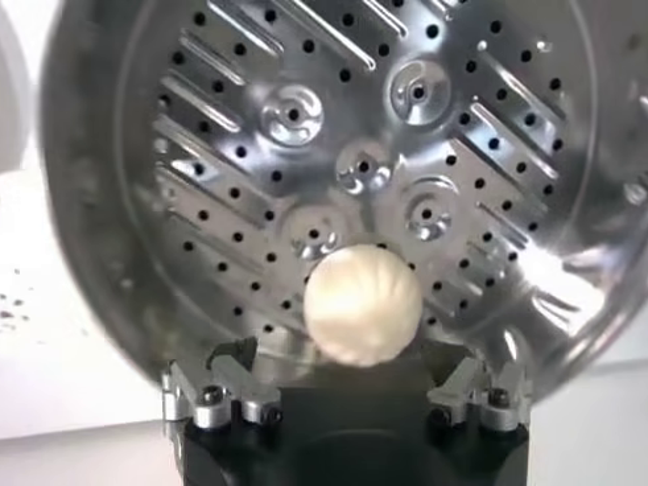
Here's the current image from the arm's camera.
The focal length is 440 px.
What is the distance between the camera and point <630, 304>? Report lengths in millimetres. Answer in JSON.
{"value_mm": 223}
Tell me the distance from the camera to point <511, 225>. Report lengths in millimetres. Answer in JSON.
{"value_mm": 278}
From where this photo was taken, how far away is point <294, 77>? Report lengths in millimetres. Answer in JSON.
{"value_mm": 239}
depth of point <322, 161>
Report lengths in millimetres. Answer in JSON.
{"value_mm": 258}
Please determine how far apart point <630, 304> and point <511, 225> are. Report lengths in millimetres. Answer in JSON.
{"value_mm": 79}
